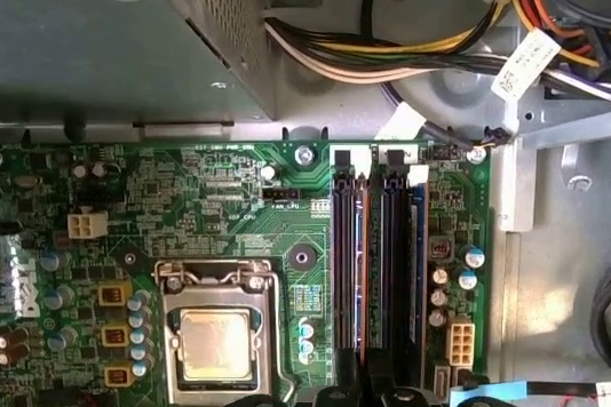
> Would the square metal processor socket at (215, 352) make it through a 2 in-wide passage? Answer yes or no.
yes
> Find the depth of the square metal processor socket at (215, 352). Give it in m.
From where the picture was taken, the square metal processor socket at (215, 352) is about 0.197 m away.
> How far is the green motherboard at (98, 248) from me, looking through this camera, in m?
The green motherboard at (98, 248) lies at roughly 0.195 m from the camera.
